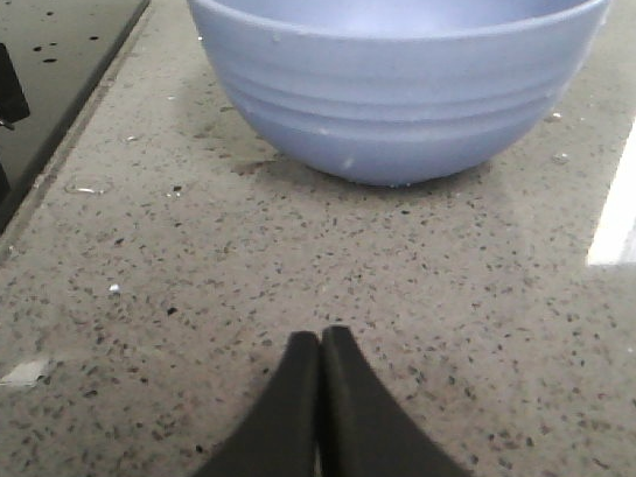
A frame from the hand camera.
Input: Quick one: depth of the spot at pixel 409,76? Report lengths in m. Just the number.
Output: 0.154
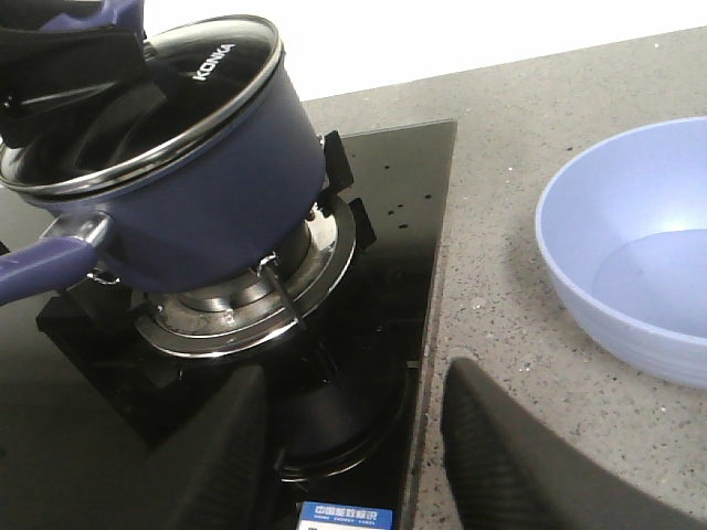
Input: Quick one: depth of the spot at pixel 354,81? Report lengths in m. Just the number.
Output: 0.594
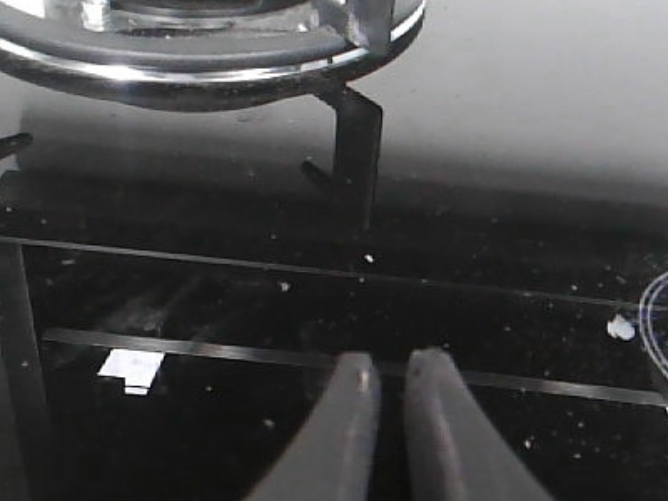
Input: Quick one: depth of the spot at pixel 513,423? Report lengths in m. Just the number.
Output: 0.165
